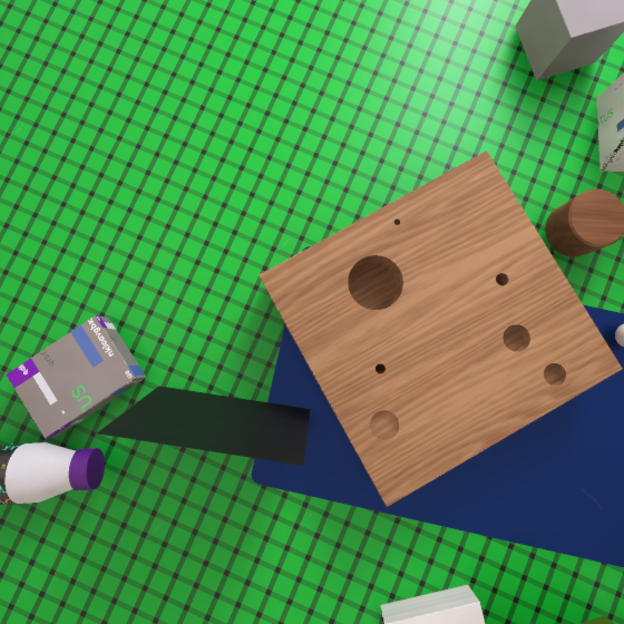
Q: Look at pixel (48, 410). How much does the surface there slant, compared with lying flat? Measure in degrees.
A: 0°.
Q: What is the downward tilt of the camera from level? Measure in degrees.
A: 84°.
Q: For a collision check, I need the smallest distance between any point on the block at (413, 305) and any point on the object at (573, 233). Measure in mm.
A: 31 mm.
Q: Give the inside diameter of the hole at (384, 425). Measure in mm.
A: 21 mm.
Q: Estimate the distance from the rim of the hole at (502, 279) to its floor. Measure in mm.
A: 13 mm.
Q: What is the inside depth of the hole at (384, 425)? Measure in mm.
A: 4 mm.
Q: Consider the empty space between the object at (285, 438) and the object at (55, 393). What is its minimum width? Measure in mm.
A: 13 mm.
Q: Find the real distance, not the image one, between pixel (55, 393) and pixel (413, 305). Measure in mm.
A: 281 mm.
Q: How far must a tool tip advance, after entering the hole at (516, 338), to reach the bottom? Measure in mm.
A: 11 mm.
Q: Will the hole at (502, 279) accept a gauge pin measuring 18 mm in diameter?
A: No.
